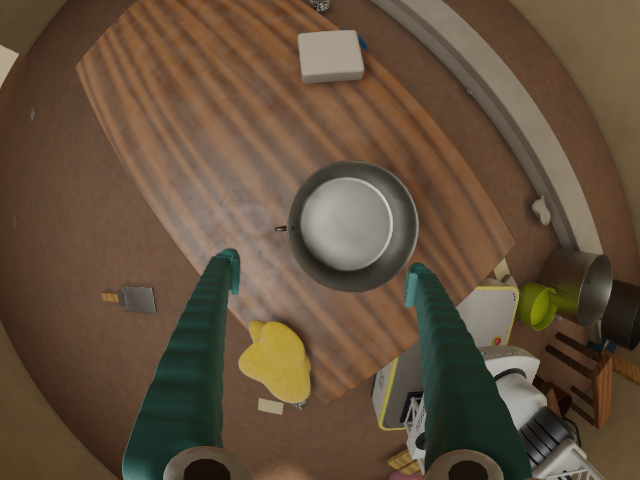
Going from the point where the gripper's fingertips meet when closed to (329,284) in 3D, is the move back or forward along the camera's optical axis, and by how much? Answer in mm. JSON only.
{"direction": "forward", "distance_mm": 67}

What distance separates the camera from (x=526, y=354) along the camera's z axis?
0.544m

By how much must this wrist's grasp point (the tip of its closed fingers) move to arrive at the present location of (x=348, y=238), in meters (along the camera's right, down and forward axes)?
(0.049, -0.044, 0.183)

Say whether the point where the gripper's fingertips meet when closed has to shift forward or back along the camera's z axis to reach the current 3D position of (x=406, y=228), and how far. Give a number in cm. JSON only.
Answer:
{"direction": "forward", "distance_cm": 9.5}

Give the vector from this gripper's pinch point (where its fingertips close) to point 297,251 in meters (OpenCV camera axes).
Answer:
(-0.036, -0.025, 0.076)

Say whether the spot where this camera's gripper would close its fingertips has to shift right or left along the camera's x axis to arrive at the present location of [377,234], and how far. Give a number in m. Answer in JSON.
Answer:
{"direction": "right", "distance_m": 0.103}

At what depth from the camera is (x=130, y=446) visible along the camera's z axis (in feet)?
0.117

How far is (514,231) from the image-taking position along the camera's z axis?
3.536 feet

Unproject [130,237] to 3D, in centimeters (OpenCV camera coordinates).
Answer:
(-96.2, -1.3, 109.9)

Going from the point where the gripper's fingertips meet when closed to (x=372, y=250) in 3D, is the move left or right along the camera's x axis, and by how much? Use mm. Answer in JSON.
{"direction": "right", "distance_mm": 94}

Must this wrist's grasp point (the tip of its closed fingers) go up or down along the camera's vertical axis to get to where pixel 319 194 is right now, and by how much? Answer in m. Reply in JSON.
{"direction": "up", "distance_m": 0.125}

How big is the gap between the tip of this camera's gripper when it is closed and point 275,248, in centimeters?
21.1

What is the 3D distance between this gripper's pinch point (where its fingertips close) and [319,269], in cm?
13.3

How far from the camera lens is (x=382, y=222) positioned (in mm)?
480

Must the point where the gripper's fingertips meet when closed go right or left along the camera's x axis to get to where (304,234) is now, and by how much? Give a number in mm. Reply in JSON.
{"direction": "left", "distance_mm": 32}

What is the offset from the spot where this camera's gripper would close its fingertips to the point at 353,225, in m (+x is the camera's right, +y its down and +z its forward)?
(0.058, -0.068, 0.181)

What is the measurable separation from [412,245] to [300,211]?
21.4 centimetres

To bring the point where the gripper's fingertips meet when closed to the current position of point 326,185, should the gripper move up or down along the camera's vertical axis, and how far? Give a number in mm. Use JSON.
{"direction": "up", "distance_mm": 141}

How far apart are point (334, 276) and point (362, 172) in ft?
0.574

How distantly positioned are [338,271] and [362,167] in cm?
20.0
